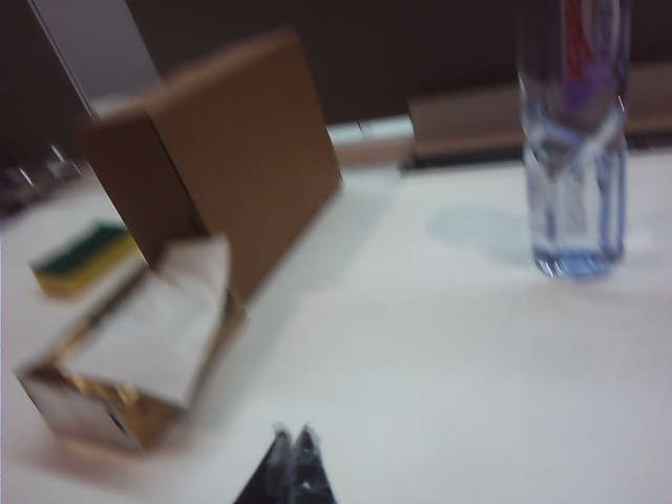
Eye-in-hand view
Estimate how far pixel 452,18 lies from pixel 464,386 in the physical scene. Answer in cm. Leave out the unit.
46.2

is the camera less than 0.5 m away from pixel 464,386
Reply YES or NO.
YES.

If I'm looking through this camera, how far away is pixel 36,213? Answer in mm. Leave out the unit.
871

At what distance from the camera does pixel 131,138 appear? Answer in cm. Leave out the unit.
35.8

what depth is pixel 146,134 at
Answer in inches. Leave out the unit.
13.8

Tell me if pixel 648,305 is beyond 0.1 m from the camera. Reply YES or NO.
YES.

